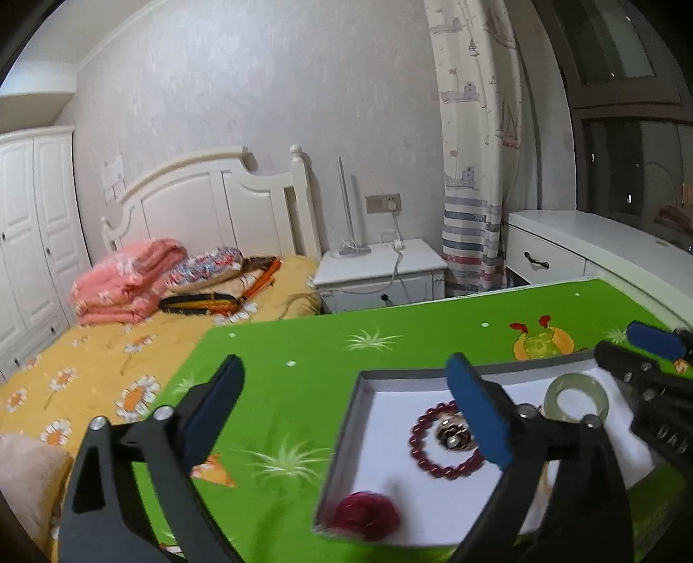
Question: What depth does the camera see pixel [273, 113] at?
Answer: 1113mm

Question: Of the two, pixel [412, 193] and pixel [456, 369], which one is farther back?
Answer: pixel [412, 193]

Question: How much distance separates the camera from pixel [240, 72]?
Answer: 1003mm

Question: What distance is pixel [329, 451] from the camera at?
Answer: 210mm

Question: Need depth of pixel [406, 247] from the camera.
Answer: 1232mm

